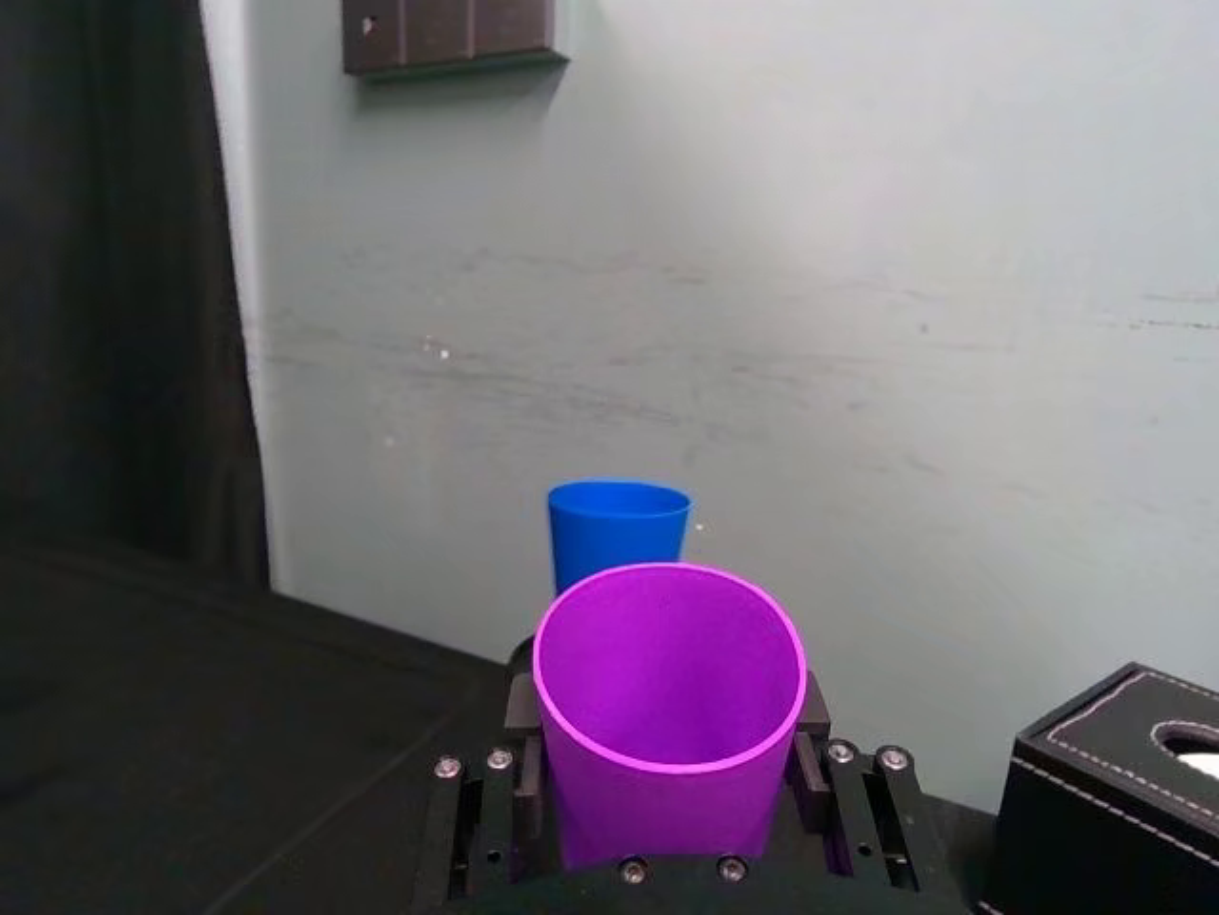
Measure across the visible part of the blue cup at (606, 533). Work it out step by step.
Actual size ≈ 5.5 cm
Opposite edges: (553, 538), (684, 528)
Apparent size = √((684 - 553)² + (538 - 528)²) = 131 px
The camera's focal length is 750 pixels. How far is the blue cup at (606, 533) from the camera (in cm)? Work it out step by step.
Distance from the camera = focal length × actual size / apparent size = 750 × 5.5 / 131 = 31.5 cm
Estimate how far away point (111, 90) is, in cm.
77.4
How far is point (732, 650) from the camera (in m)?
0.163
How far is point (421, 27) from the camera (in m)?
0.756
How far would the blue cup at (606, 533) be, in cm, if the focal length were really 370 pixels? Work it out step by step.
Distance from the camera = focal length × actual size / apparent size = 370 × 5.5 / 131 = 15.5 cm
